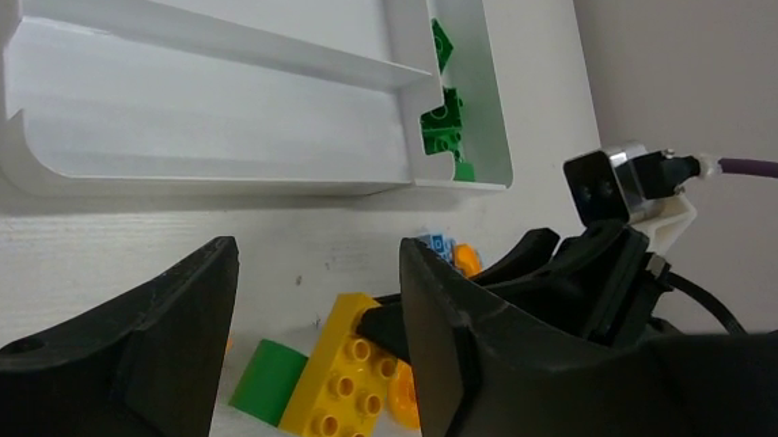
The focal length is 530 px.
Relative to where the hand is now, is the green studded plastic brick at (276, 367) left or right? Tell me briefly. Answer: In this image, the green studded plastic brick at (276, 367) sits on the gripper's left.
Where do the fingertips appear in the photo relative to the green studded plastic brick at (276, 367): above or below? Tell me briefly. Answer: The fingertips appear above the green studded plastic brick at (276, 367) in the photo.
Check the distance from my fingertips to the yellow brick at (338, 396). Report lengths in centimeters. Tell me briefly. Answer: Measured from the fingertips, the yellow brick at (338, 396) is 9.3 cm away.
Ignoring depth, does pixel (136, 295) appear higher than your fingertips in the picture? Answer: No.
